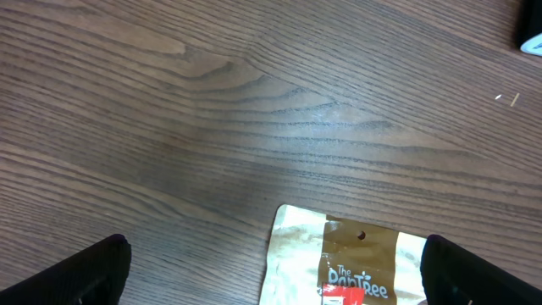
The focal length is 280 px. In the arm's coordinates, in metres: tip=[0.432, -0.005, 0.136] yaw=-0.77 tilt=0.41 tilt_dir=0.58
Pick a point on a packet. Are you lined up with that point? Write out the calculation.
Packet: pixel (330, 250)
Where the gripper would land: (255, 182)
Offset right in the image: about 0.068 m
Offset up in the image: about -0.061 m
Image right, in the arm's axes = (cos(yaw), sin(yaw)) = (cos(-0.77), sin(-0.77)) = (0.718, -0.696)
Image up, in the arm's axes = (-sin(yaw), cos(yaw)) = (0.696, 0.718)
Move = offset right * image right + offset up * image up = 0.068 * (0.718, -0.696) + (-0.061) * (0.696, 0.718) = (0.006, -0.091) m
New position = tip + move = (0.432, -0.005) + (0.006, -0.091) = (0.438, -0.096) m
Distance to move = sqrt(0.006^2 + (-0.091)^2) = 0.091 m
Lined up (within 0.02 m)? 0.091 >= 0.02, so no
